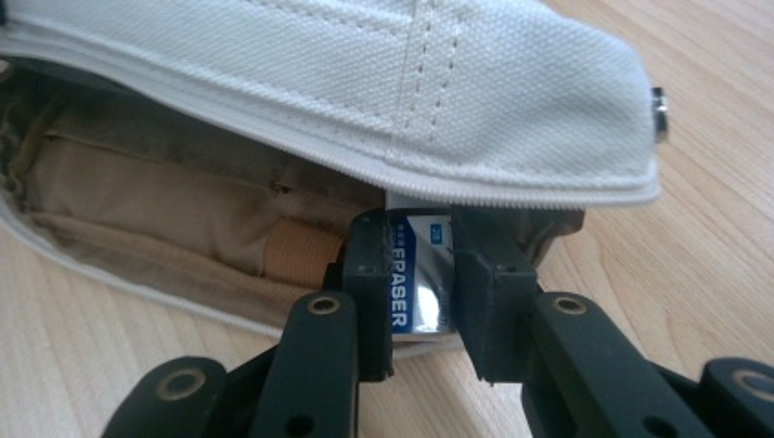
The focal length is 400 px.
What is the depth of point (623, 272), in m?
0.138
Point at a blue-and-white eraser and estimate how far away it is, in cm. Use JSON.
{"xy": [420, 281], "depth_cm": 9.4}
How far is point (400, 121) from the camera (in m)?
0.073
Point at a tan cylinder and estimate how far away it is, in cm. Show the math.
Location: (296, 249)
Endpoints: (292, 283), (309, 225)
Apparent span = √((309 − 292)² + (283 − 225)²) = 60 px
Physical span ≈ 2.0 cm
Distance from the camera = focal length × physical span / apparent span = 400 × 2.0 / 60 = 13.3 cm
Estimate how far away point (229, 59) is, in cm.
8.0
